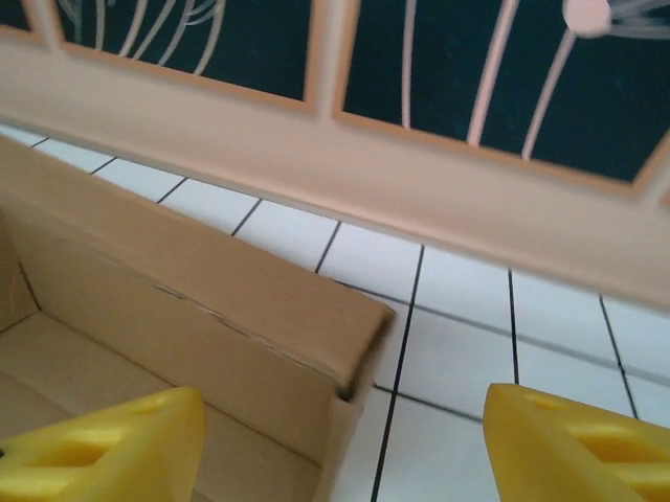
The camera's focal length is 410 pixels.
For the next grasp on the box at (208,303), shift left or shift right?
left
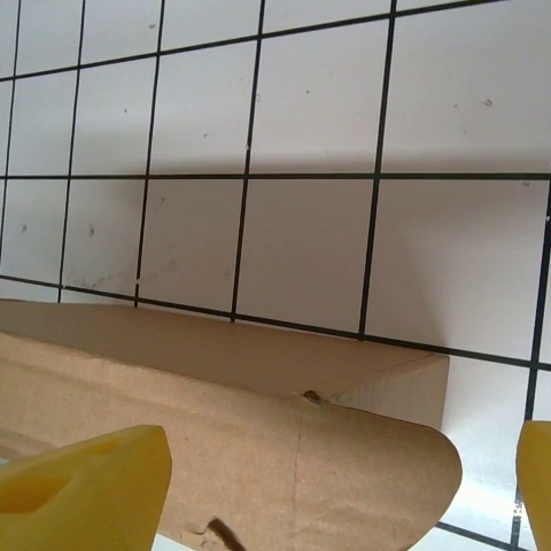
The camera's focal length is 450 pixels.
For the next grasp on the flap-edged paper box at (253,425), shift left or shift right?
left
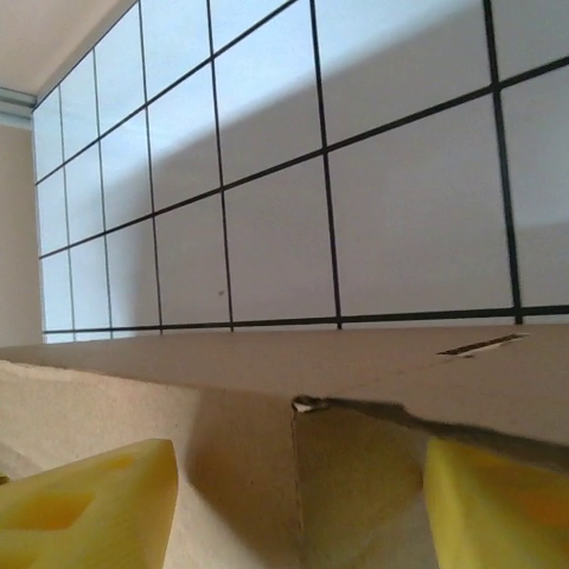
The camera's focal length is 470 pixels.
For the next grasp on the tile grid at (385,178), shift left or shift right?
right
